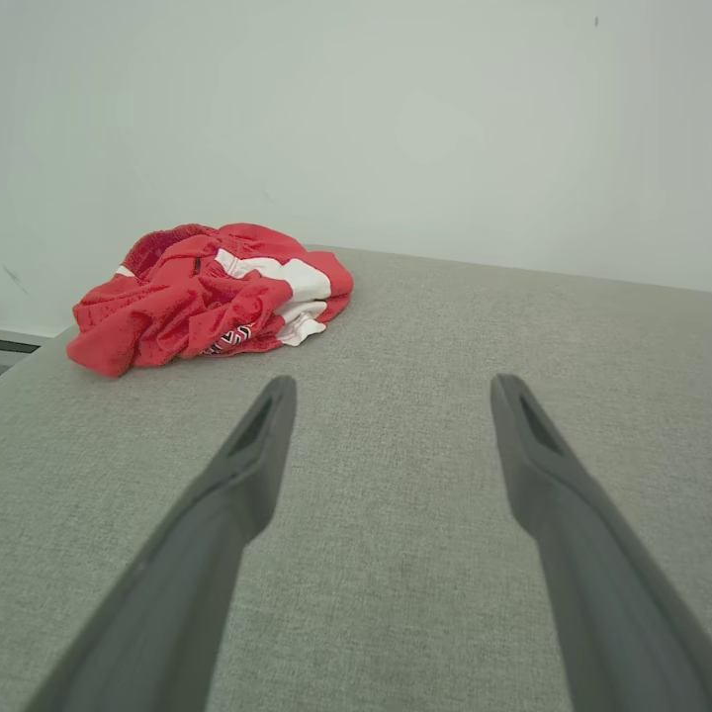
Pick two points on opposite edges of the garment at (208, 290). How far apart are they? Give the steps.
Actual size ≈ 19.8 cm
Endpoints: (74, 313), (343, 268)
Apparent size = √((343 − 74)² + (313 − 268)²) = 273 px
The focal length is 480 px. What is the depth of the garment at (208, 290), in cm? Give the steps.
Distance = focal length × actual size ÷ apparent size = 480 × 19.8 ÷ 273 = 34.8 cm
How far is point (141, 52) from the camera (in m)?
0.60
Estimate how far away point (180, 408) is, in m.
0.28
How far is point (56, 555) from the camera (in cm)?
21.2
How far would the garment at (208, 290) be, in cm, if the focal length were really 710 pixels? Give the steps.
Distance = focal length × actual size ÷ apparent size = 710 × 19.8 ÷ 273 = 51.5 cm
